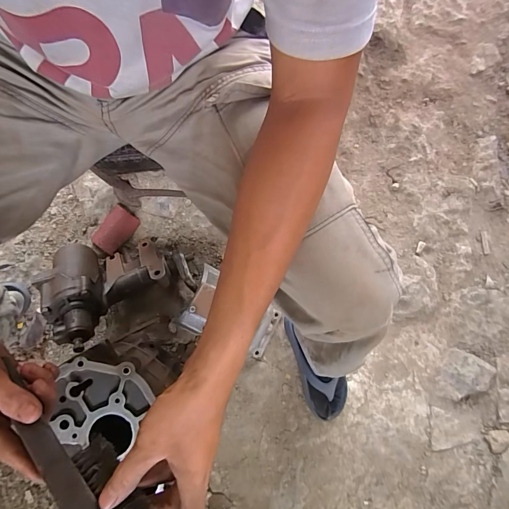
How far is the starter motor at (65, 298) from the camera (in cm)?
62.9
